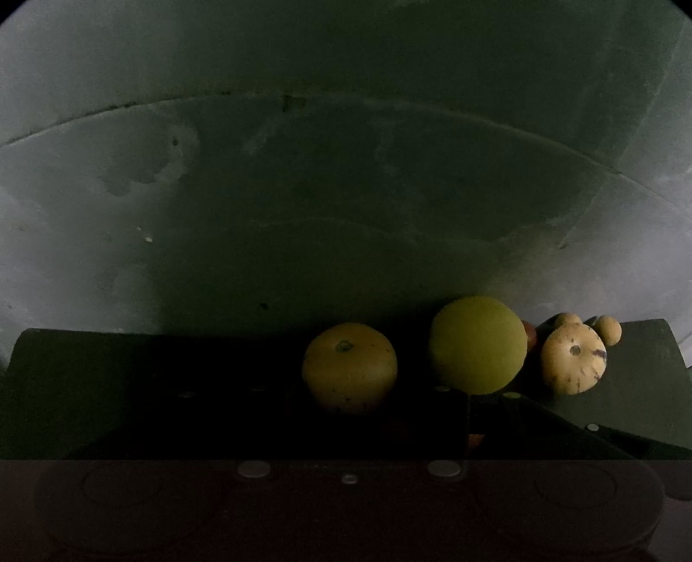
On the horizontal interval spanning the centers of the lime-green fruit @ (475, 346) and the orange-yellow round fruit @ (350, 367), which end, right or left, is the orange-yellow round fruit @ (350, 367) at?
left

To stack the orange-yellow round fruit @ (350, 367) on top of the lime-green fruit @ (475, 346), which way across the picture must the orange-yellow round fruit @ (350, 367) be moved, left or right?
right

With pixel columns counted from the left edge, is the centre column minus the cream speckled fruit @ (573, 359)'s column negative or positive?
negative

